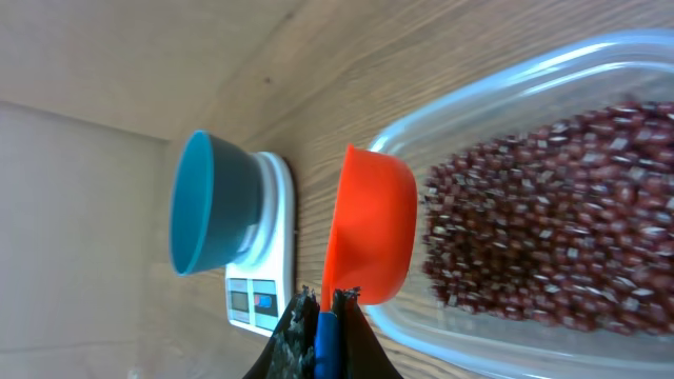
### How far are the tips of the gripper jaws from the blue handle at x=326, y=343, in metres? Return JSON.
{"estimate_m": 0.027}

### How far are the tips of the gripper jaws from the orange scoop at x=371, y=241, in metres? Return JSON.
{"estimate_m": 0.028}

